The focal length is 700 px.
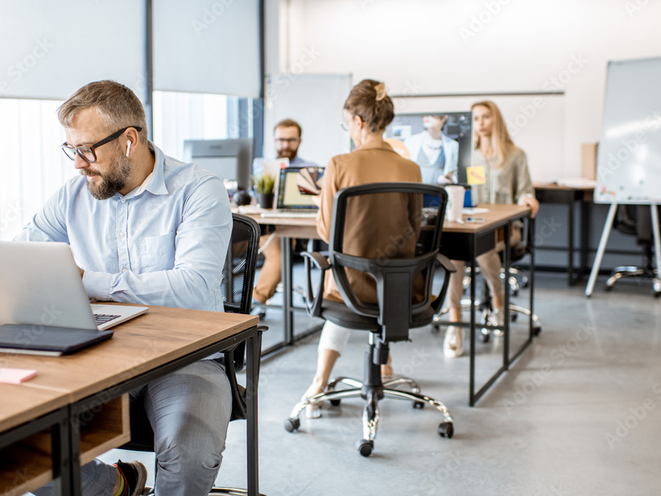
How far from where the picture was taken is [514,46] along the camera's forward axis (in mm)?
6306

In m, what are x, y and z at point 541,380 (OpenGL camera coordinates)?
(1.00, -0.63, -3.32)

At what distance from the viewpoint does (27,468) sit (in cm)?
109

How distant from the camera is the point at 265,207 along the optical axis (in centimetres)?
387

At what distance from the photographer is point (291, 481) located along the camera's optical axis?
7.45 feet

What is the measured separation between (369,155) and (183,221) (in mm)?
1076

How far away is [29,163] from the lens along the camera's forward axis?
434 centimetres

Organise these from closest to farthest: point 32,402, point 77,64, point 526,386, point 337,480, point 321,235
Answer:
point 32,402
point 337,480
point 321,235
point 526,386
point 77,64

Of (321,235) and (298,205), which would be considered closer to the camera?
(321,235)

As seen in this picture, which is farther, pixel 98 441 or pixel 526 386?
pixel 526 386

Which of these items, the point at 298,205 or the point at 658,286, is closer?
the point at 298,205

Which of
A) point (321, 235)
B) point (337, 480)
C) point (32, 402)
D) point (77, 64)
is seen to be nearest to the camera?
point (32, 402)

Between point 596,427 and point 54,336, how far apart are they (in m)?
2.18

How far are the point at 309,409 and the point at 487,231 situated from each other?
1.08m

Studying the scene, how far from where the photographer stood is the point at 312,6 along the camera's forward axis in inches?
276

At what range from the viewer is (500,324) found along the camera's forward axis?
406 centimetres

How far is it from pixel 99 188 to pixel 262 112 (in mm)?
5021

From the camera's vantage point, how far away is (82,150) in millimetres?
1703

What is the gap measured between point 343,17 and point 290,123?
8.51ft

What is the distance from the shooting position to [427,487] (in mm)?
2223

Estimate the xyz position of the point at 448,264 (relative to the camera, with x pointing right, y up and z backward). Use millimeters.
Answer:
(437, -61, -2590)

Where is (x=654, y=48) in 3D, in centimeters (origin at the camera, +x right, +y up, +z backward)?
(272, 167, -592)

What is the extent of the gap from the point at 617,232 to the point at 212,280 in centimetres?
529
